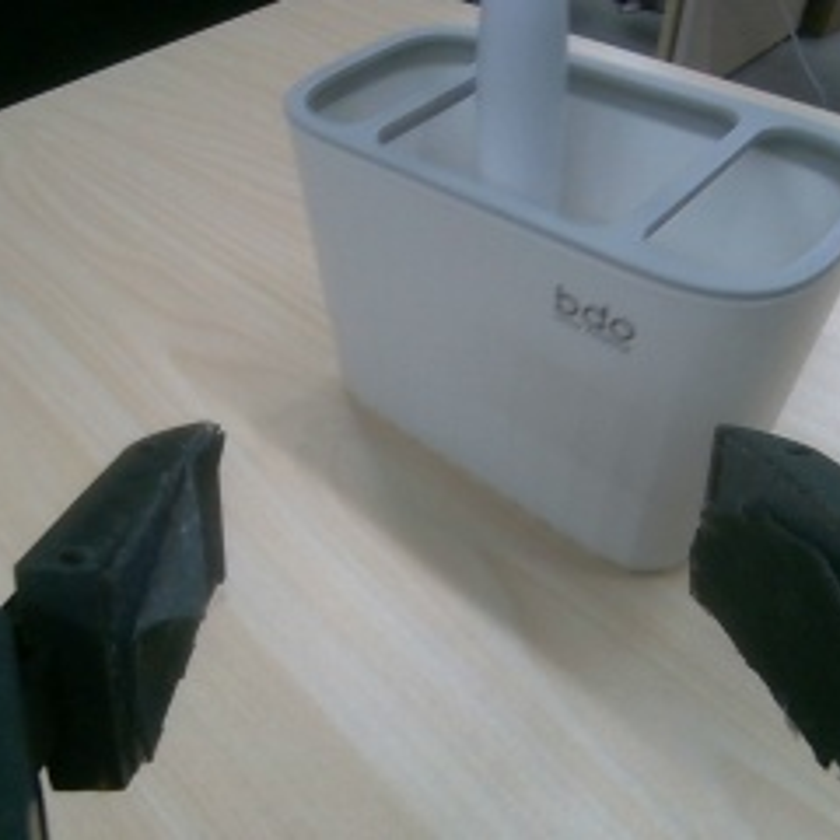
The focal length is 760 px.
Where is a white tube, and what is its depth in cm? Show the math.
Position in the image: (533, 75)
Edges: (477, 103), (565, 103)
Apparent span = 565 - 477 = 88 px
Actual span ≈ 2.3 cm
Distance = focal length · actual span / apparent span = 760 · 2.3 / 88 = 19.9 cm
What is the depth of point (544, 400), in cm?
20.1
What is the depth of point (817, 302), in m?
0.160
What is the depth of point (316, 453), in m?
0.272
